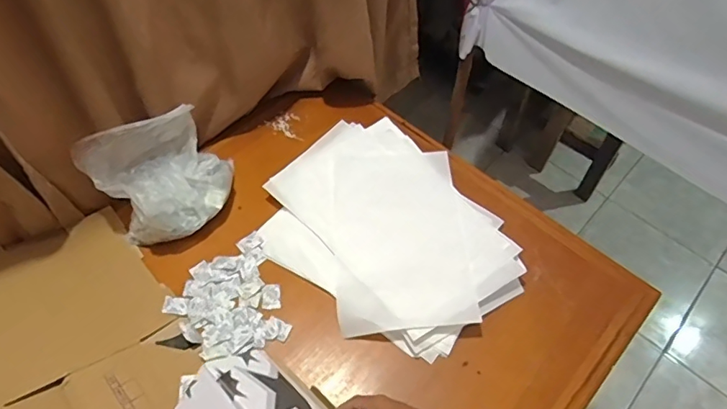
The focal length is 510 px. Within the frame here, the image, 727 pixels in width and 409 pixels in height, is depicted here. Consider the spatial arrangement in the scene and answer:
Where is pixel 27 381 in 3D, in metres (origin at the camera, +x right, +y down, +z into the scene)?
(-0.442, 0.234, 0.669)

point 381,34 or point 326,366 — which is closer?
point 326,366

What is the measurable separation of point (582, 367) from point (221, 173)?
66.3 centimetres

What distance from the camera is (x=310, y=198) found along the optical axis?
896 millimetres

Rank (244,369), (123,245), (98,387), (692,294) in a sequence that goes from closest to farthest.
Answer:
(244,369), (98,387), (123,245), (692,294)

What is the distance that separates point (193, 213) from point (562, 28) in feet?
2.726

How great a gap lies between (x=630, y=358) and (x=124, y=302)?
1.467 m

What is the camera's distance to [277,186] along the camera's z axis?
0.894 m

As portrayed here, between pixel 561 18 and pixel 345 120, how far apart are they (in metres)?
0.502

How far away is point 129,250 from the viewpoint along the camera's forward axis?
864 millimetres

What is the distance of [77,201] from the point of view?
0.865 m

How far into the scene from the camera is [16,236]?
0.826 meters

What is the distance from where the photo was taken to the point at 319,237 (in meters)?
0.863

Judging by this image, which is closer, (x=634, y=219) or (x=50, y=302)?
(x=50, y=302)

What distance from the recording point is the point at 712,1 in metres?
0.827

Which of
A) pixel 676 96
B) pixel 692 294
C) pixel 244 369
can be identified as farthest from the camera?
pixel 692 294

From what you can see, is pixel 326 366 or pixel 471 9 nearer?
pixel 326 366

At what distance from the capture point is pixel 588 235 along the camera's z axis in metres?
1.817

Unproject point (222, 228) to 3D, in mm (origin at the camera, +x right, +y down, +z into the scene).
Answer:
(-249, 42, 895)

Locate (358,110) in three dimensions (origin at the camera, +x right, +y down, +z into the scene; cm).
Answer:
(-1.0, -20.0, 107.9)

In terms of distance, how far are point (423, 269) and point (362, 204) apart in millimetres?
166

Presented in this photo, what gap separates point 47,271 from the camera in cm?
81.3

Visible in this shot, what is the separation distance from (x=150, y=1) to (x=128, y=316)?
468 millimetres
